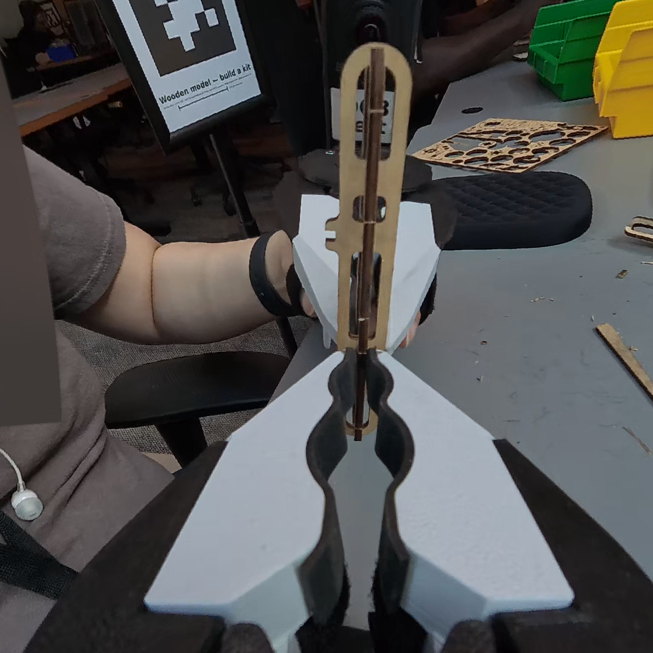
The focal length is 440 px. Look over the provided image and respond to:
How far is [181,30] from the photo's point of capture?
0.764 meters

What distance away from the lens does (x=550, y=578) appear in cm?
5.9

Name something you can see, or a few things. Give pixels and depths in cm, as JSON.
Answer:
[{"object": "green bin", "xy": [573, 37], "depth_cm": 66.1}, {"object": "grey table", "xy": [579, 435], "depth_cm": 21.1}, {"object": "cut-out sheet", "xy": [505, 146], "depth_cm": 57.8}, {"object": "bar", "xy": [352, 162], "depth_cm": 12.1}, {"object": "thin wood strip", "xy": [644, 381], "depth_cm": 22.4}]

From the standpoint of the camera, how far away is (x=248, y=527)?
73 mm

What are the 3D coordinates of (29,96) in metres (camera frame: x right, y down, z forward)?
(-1.515, -1.152, 2.668)

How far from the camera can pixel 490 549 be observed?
2.55 inches

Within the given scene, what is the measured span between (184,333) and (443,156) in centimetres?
39.3

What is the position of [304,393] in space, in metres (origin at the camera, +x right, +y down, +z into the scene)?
(-0.005, 0.018, 0.110)

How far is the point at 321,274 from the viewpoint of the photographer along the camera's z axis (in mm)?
180

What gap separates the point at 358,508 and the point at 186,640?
165 mm

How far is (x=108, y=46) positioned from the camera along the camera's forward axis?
437.0cm

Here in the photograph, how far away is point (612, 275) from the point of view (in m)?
0.314

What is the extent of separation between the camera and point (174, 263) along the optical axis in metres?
0.404

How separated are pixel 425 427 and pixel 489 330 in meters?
0.221

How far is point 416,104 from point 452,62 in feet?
0.321
